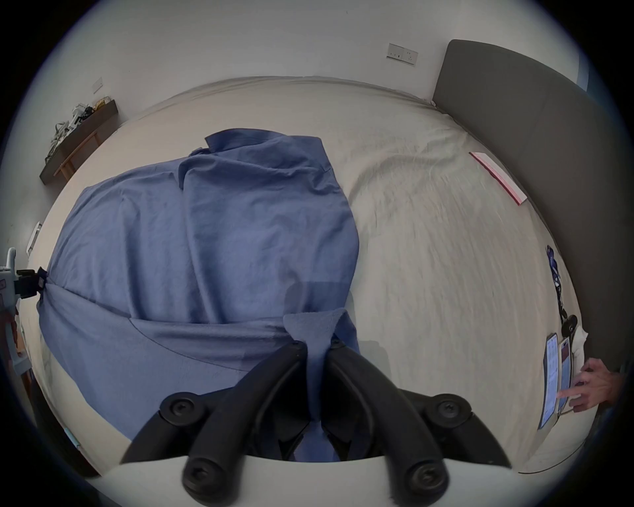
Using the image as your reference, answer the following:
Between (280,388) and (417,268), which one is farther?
(417,268)

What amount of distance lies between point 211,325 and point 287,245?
3.55 inches

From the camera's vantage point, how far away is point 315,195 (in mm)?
193

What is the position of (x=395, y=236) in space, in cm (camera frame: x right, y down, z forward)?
(8.1, -1.8, 18.2)

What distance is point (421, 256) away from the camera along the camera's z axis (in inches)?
6.78

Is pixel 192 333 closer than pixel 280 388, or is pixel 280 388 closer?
pixel 280 388

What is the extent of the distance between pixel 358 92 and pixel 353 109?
11.88 inches

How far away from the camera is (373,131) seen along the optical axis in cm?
32.1

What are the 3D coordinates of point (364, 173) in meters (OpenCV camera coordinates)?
(0.063, -0.108, 0.233)

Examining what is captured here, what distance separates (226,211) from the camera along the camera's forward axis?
0.572 ft

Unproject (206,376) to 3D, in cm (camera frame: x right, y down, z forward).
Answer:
(-8.5, 9.4, 10.8)

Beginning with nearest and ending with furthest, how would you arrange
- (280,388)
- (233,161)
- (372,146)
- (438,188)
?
1. (280,388)
2. (233,161)
3. (438,188)
4. (372,146)

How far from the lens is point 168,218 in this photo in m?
0.172

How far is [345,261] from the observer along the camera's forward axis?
15.5 cm

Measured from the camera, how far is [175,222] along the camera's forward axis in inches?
6.62

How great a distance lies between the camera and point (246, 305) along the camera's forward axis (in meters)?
0.135

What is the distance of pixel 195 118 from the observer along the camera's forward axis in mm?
355

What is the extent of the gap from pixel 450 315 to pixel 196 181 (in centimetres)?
30.6

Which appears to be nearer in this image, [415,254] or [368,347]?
[368,347]

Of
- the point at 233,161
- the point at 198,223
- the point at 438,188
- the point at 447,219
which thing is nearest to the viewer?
the point at 198,223

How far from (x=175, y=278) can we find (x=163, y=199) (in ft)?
0.417

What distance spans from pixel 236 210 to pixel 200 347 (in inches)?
5.21

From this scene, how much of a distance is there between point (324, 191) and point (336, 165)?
0.235 feet
